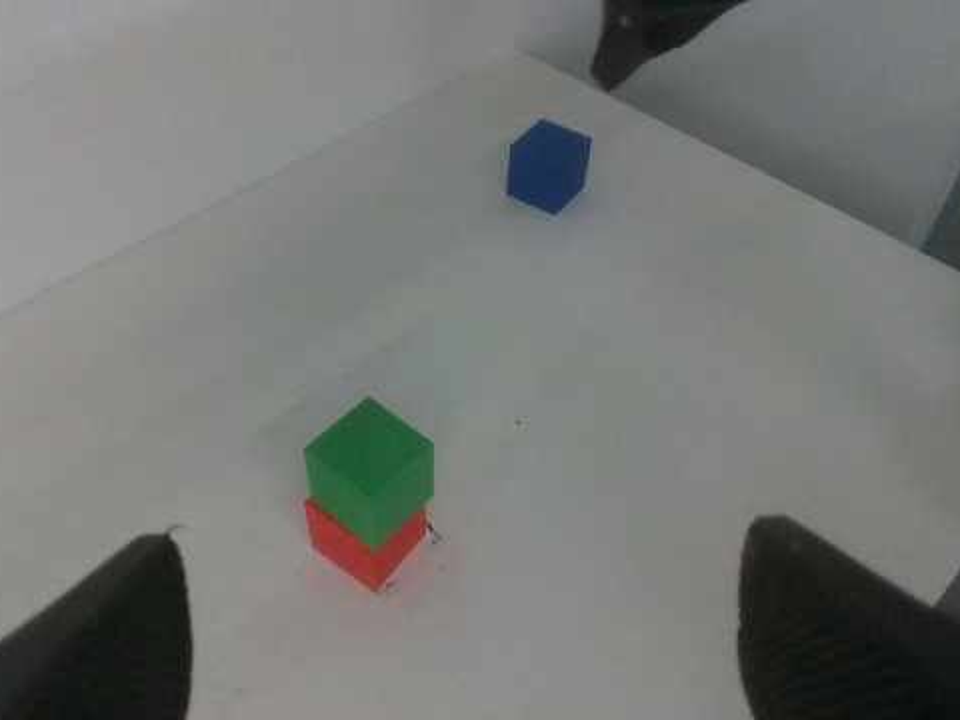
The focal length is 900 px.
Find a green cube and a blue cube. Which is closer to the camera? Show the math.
Green cube: pixel (369, 459), depth: about 46.9 cm
Blue cube: pixel (551, 149), depth: about 73.5 cm
Comparison: 46.9 < 73.5
Answer: green cube
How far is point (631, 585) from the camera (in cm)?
53.1
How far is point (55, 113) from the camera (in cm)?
62.3
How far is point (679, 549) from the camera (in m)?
0.545
